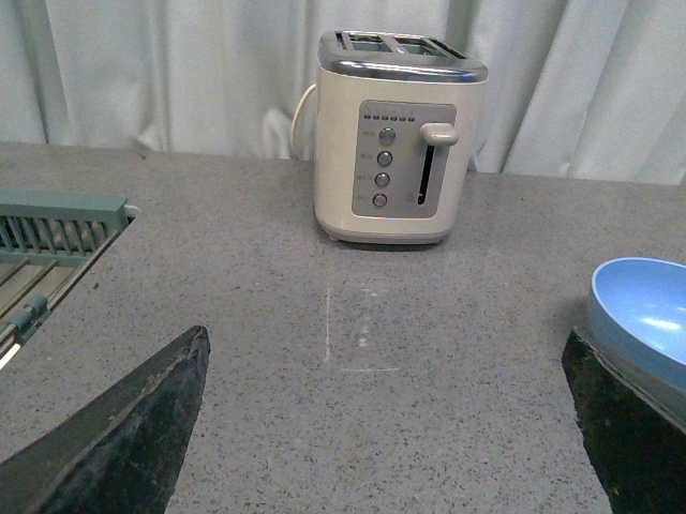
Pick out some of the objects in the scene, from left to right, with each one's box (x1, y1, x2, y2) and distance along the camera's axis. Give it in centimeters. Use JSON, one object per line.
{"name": "white curtain", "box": [0, 0, 686, 184], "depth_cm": 60.7}
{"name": "green dish rack", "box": [0, 188, 131, 368], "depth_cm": 55.0}
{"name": "cream toaster", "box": [314, 31, 488, 244], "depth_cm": 37.9}
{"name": "blue bowl", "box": [587, 258, 686, 422], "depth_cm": 38.0}

